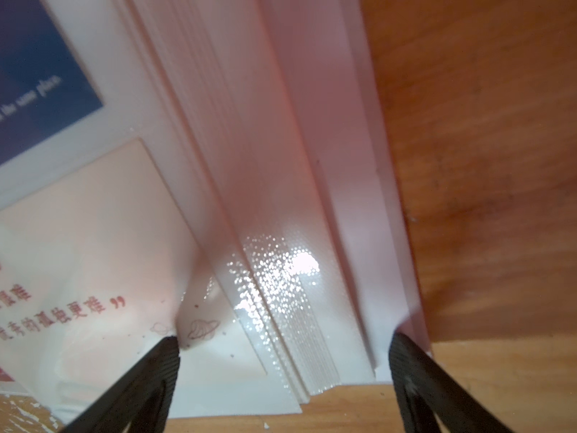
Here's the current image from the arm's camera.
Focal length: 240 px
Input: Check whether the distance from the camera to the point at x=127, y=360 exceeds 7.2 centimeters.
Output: Yes
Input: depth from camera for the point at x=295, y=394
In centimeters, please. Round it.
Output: It's roughly 11 centimeters from the lens.
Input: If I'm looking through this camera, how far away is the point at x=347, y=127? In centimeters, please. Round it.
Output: The camera is 7 centimeters from the point at x=347, y=127.
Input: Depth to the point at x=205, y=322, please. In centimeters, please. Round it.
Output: It's roughly 10 centimeters from the lens.
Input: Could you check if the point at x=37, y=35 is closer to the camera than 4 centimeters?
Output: No
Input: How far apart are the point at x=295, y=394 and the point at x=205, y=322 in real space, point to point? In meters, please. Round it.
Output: 0.05 meters
